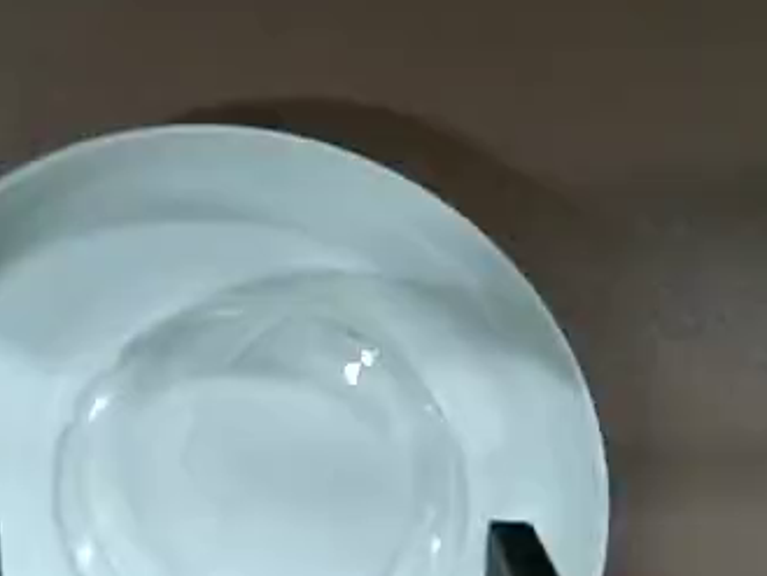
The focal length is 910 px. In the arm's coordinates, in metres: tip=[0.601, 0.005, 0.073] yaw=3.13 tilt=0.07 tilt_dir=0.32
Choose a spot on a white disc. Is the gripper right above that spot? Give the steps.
White disc: pixel (222, 458)
Spot straight below the gripper: (287, 408)
Error right in the image ≈ -0.016 m
Error up in the image ≈ -0.014 m
Image right, in the arm's axes = (cos(yaw), sin(yaw)) = (cos(3.13), sin(3.13)) = (-1.000, 0.012)
Image up, in the arm's axes = (-sin(yaw), cos(yaw)) = (-0.012, -1.000)
Move = error right * image right + error up * image up = -0.016 * (-1.000, 0.012) + (-0.014) * (-0.012, -1.000) = (0.016, 0.014) m
Goal = tip + move = (0.601, 0.005) + (0.016, 0.014) = (0.617, 0.019) m
Distance to move = sqrt(0.016^2 + 0.014^2) = 0.021 m
Lined up (within 0.02 m)? 0.021 >= 0.02, so no
